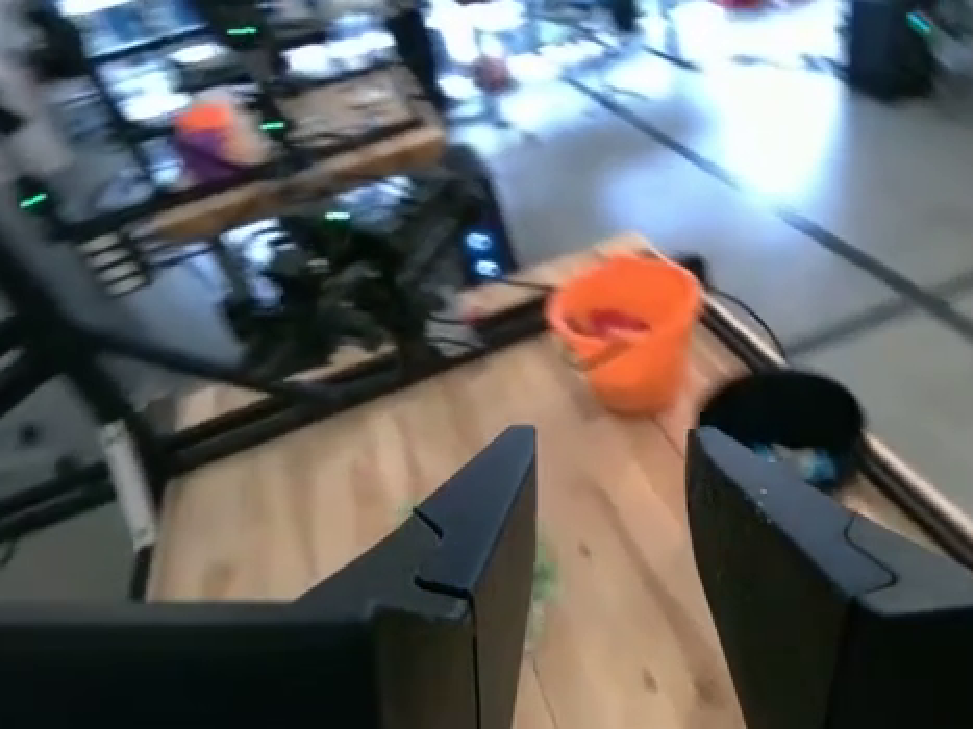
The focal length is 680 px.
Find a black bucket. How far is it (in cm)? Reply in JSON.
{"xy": [790, 409], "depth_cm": 63.1}
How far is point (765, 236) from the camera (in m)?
2.671
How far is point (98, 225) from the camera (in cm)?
180.1
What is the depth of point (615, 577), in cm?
62.5
